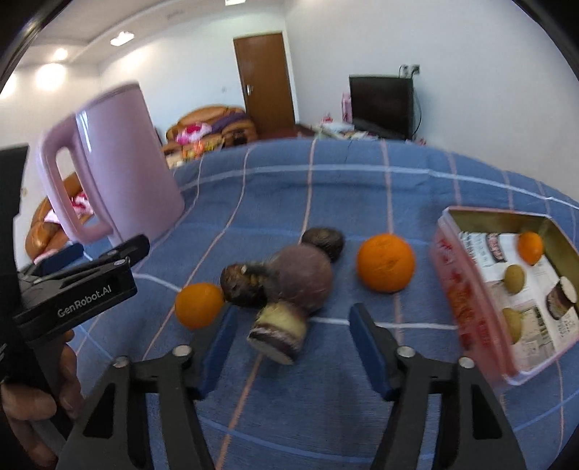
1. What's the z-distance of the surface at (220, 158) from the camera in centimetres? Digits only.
29.9
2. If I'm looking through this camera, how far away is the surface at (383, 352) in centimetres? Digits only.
7.3
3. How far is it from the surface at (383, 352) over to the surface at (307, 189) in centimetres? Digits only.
20.9
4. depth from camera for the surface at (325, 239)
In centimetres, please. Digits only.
18.2
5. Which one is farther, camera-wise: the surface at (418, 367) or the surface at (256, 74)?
surface at (256, 74)
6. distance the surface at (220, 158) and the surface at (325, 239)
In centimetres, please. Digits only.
21.8
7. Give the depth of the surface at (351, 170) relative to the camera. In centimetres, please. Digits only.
23.7
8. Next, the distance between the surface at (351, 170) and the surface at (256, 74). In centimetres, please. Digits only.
416.7
